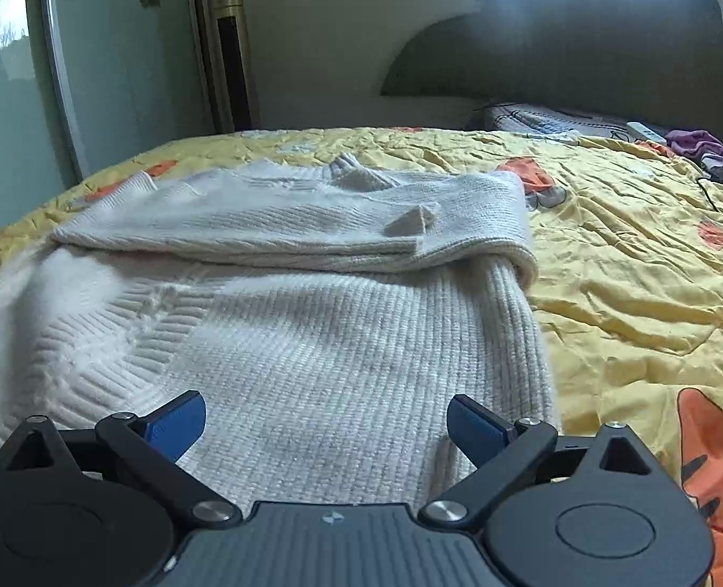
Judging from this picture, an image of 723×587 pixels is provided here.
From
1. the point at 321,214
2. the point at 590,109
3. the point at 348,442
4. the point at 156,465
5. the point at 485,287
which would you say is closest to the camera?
the point at 156,465

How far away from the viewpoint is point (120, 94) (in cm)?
99.4

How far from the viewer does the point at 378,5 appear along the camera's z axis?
3.976 ft

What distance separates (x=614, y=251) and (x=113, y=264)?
42.7cm

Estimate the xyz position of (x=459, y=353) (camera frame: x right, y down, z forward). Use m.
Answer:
(0.049, 0.029, 0.193)

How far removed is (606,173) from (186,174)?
0.645 meters

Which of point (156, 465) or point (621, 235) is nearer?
point (156, 465)

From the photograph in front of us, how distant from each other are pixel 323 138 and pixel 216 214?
42.9 cm

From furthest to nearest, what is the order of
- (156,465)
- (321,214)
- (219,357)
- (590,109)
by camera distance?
(590,109), (321,214), (219,357), (156,465)

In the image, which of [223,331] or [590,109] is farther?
[590,109]

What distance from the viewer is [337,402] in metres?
0.172

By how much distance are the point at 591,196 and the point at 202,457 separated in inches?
17.59

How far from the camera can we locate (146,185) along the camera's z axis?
0.448 meters

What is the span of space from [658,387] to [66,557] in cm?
23.1

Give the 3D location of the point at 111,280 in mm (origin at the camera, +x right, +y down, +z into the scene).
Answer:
(-197, -11, 270)

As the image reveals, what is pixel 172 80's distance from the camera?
1240 mm

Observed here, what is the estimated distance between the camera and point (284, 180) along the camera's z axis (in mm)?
447

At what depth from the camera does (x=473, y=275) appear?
0.238 m

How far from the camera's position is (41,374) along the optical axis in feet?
0.495

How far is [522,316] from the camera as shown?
18.8 cm

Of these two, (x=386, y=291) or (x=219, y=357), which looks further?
(x=386, y=291)

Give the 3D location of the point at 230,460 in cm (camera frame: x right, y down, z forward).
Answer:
(-5.2, 6.8, 14.5)

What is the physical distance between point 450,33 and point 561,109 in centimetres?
49.8
